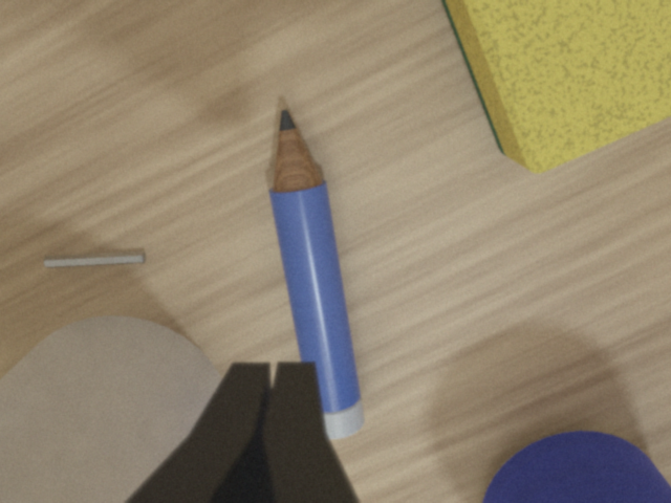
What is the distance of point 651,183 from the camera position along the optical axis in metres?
0.198

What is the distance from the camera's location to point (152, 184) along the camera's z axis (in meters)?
0.201

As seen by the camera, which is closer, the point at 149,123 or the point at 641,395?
the point at 149,123

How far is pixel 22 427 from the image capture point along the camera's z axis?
0.150 meters

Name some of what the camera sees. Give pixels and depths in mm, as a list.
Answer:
- marker [315,280]: 191 mm

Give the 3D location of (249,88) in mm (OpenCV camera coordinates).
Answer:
(-25, -48, 192)

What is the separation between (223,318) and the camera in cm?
21.3

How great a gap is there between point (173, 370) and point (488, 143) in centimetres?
11.7

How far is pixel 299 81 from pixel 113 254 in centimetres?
7.9

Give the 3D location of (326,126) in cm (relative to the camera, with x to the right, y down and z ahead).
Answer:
(-0.3, -3.8, 19.5)

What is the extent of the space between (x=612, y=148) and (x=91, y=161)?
0.159 metres

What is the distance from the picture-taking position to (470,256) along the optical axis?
20.6 cm

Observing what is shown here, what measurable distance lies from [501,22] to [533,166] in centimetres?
3.6

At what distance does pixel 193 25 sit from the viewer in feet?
0.614

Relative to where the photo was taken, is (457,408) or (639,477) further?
(457,408)

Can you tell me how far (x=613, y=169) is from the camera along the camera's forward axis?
19.7 centimetres

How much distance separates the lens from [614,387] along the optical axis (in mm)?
219
